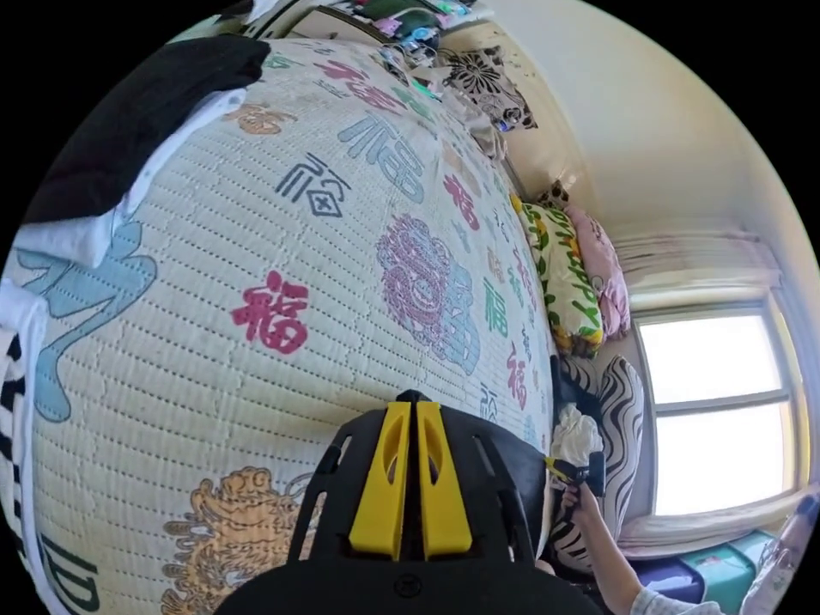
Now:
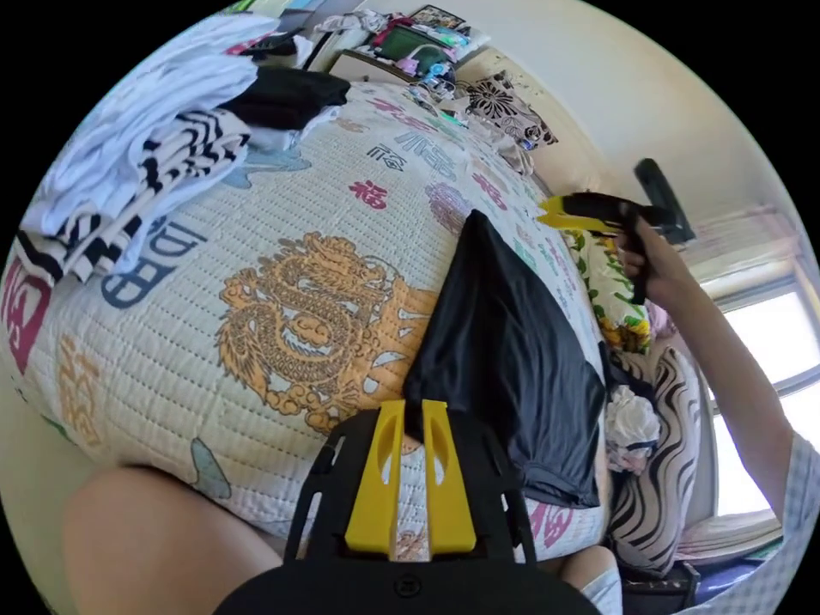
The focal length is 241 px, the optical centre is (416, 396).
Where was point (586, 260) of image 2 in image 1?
[547, 261]
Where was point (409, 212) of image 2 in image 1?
[350, 327]
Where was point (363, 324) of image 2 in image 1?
hidden
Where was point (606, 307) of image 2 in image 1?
[562, 315]
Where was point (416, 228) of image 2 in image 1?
[363, 358]
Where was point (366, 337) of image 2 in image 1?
hidden
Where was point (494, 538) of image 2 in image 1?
on the gripper
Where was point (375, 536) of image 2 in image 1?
on the gripper
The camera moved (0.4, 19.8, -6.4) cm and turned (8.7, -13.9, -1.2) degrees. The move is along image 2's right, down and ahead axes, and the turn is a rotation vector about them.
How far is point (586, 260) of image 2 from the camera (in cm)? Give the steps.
Match in image 1: (547, 261)
Lens distortion: too large to triangulate
Estimated depth ≈ 96.3 cm
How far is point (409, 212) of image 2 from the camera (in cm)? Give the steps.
Match in image 1: (350, 327)
Lens distortion: too large to triangulate
Estimated depth ≈ 24.2 cm
